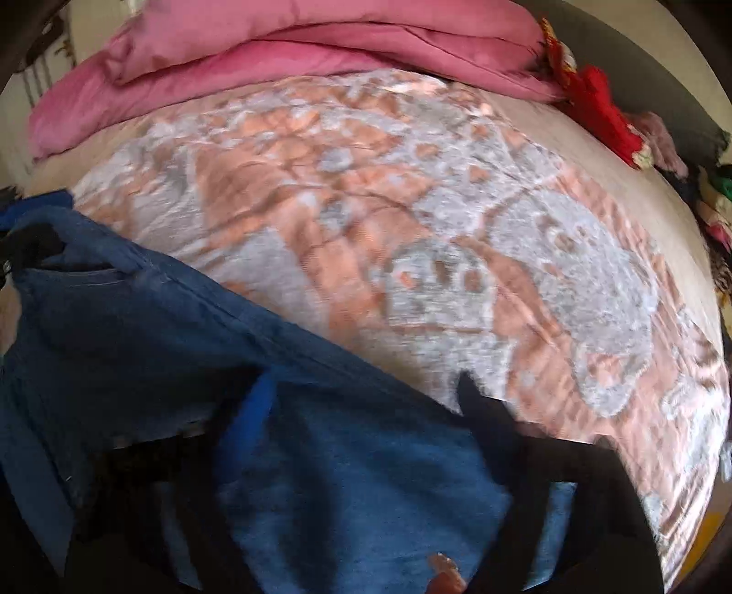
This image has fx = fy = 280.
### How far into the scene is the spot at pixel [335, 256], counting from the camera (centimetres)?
14.7

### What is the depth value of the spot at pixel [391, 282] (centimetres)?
14.4

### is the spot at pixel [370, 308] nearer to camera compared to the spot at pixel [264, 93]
yep

